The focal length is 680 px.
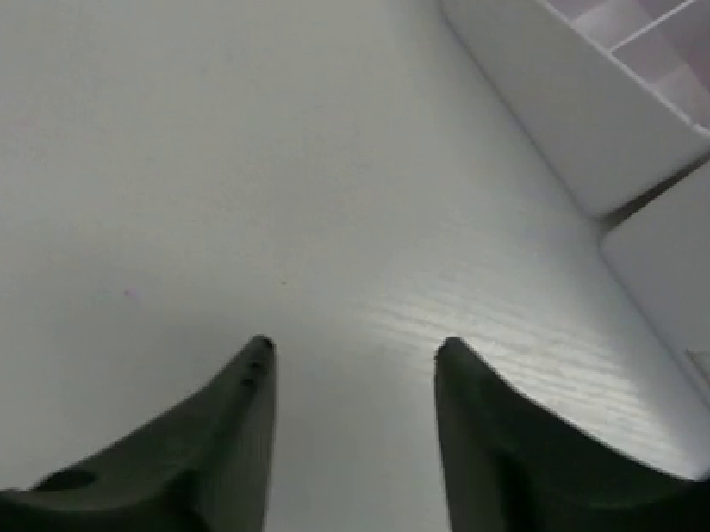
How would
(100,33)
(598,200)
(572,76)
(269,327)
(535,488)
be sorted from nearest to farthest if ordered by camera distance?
(535,488) → (572,76) → (598,200) → (269,327) → (100,33)

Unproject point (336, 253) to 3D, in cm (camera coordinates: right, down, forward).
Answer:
(-0.9, -0.6, 33.8)

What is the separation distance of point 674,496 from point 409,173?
30.7cm

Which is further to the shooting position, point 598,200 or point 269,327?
point 269,327

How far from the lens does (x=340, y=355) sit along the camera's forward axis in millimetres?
331

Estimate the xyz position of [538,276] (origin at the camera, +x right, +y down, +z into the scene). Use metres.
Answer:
(0.090, 0.005, 0.331)

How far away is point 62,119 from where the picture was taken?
35.5cm

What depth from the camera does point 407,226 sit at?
33.8cm

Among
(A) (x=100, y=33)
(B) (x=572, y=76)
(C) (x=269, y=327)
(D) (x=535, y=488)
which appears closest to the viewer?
(D) (x=535, y=488)

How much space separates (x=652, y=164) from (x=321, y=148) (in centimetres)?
16.3

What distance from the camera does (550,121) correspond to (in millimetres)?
305

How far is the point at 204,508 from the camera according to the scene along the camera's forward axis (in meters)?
0.074

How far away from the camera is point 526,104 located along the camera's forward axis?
31.8cm

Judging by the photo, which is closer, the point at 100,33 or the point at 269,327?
the point at 269,327

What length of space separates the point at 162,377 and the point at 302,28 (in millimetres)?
193

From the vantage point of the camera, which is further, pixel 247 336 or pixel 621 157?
pixel 247 336

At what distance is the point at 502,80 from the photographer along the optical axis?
328 mm

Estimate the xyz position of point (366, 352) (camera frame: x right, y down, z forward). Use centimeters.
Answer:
(0.5, 4.2, 33.1)

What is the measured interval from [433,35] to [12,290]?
252mm

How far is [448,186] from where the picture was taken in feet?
1.115

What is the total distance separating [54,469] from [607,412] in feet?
0.875

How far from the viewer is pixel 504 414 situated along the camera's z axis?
0.097m

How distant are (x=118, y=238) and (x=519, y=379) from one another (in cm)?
21.1
